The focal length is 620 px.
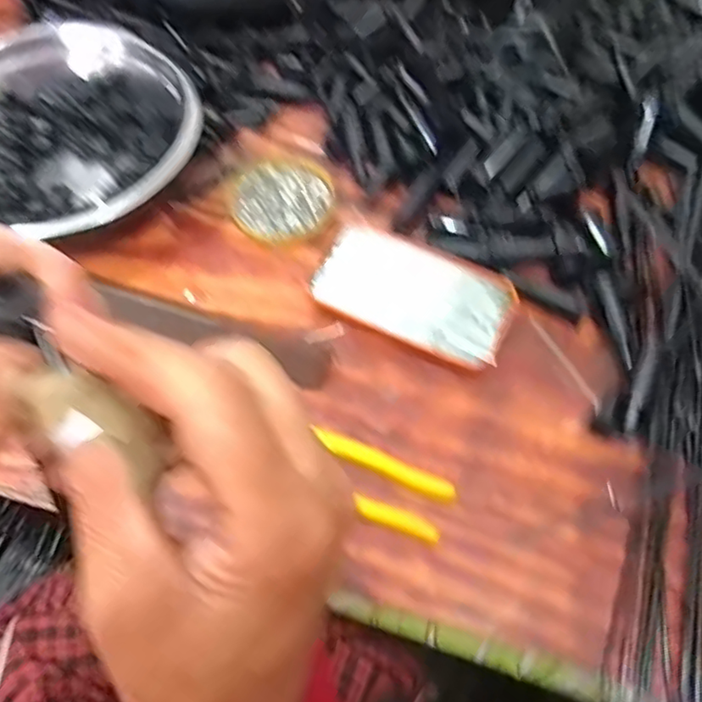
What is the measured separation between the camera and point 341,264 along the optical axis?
1.530 ft

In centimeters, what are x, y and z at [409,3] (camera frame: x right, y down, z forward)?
(5.3, -31.6, 56.2)

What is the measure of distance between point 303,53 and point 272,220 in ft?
0.618

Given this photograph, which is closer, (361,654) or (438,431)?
(438,431)

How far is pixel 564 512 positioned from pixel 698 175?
297mm

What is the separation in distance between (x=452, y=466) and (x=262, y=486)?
27.8 cm

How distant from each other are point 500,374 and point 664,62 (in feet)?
1.005

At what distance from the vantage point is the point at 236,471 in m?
0.152

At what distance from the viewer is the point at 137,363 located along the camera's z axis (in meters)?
0.155

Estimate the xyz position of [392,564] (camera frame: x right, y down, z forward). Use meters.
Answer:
(0.025, 0.131, 0.379)

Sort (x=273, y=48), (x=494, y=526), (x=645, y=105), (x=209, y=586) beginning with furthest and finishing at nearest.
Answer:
(x=273, y=48)
(x=645, y=105)
(x=494, y=526)
(x=209, y=586)

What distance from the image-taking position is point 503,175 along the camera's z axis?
48.8cm

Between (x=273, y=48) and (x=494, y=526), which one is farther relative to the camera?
(x=273, y=48)

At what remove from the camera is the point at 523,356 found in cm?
43.8

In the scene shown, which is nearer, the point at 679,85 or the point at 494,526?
the point at 494,526

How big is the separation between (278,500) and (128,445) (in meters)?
0.042

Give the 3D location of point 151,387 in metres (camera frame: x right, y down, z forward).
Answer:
(-0.050, 0.009, 0.153)

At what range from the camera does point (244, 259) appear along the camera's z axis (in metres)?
0.483

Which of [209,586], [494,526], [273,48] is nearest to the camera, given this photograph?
[209,586]

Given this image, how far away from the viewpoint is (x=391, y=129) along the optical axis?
1.727 ft

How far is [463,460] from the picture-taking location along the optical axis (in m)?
0.414

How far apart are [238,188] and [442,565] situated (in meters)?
0.335

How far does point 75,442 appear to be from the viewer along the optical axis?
0.158m
